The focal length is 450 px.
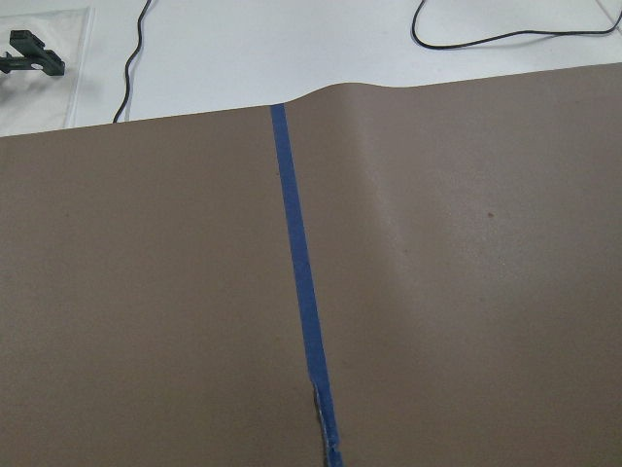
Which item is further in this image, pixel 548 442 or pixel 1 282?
pixel 1 282

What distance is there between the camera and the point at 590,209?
281 millimetres

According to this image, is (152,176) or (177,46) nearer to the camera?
(152,176)

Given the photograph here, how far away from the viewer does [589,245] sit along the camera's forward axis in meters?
0.269

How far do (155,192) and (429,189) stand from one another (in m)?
0.179

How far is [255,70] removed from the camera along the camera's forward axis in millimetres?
504

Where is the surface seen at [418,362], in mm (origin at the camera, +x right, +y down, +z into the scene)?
(57, 67, 239)

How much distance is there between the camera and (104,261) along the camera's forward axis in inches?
10.79

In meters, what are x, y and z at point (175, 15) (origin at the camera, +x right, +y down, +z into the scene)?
(-0.167, -0.271, 0.553)

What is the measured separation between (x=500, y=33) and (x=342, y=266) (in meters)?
0.417

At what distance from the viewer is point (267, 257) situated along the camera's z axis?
272 millimetres

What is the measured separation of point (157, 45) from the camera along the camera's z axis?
0.527 meters

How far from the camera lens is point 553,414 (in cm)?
22.4

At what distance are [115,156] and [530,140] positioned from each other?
286 mm

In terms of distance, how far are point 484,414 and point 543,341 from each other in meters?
0.053

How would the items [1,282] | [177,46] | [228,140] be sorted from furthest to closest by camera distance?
[177,46]
[228,140]
[1,282]

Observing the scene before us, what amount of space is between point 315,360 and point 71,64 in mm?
466

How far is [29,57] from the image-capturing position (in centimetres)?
46.4

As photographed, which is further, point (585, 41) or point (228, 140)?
point (585, 41)

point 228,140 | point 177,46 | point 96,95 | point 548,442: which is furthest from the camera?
point 177,46

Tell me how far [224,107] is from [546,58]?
36.3 cm

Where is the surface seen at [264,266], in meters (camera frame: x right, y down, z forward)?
(-0.028, 0.018, 0.270)

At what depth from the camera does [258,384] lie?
0.236 m
